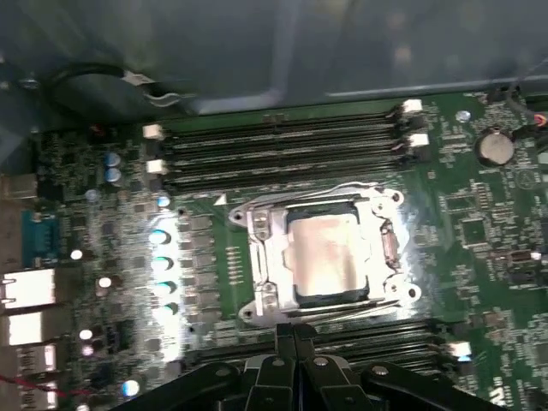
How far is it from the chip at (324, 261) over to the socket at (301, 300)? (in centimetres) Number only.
2.5
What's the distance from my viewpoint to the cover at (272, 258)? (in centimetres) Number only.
19.0
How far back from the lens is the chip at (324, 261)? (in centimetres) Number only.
18.8
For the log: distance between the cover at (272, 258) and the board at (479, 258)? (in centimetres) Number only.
12.4
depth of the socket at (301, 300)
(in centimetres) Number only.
18.7
